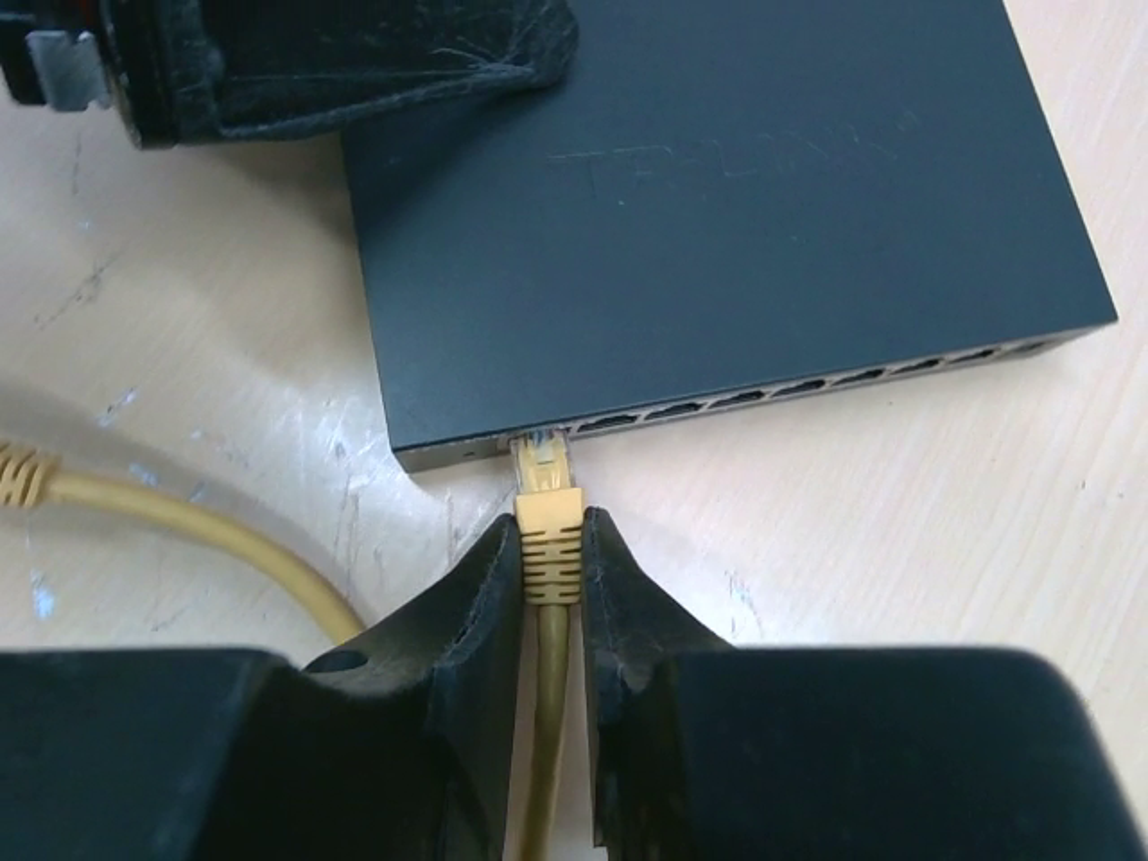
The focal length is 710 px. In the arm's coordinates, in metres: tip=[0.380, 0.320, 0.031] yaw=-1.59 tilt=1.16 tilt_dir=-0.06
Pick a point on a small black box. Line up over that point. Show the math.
Small black box: at (766, 198)
Spot straight below the gripper: (552, 527)
Gap right in the image: about 0.041 m
Gap up in the image: about 0.062 m
Image right, in the arm's axes = (cos(yaw), sin(yaw)) = (cos(-1.59), sin(-1.59)) = (-0.019, -1.000)
Image up, in the arm's axes = (-sin(yaw), cos(yaw)) = (1.000, -0.019)
Move = gap right * image right + gap up * image up = 0.041 * (-0.019, -1.000) + 0.062 * (1.000, -0.019) = (0.061, -0.042) m
New position = tip + move = (0.380, 0.320) + (0.061, -0.042) = (0.441, 0.278) m
Length of the move = sqrt(0.061^2 + (-0.042)^2) = 0.074 m
Lined up before moving (within 0.02 m)? 0.074 >= 0.02, so no
